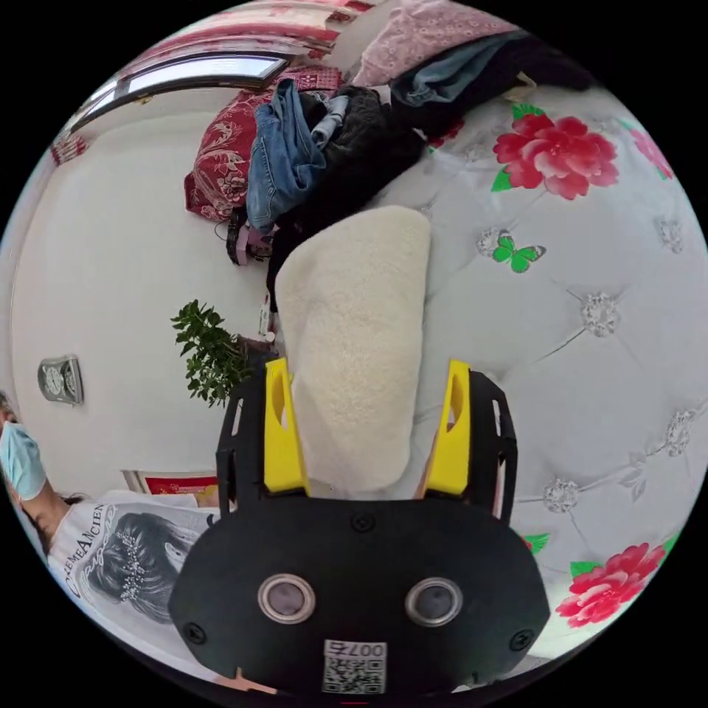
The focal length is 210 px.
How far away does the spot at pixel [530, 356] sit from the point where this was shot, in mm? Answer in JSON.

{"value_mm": 122}

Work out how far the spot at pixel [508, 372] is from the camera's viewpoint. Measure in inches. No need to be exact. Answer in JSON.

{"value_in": 5}

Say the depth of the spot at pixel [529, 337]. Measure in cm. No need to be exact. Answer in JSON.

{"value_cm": 12}

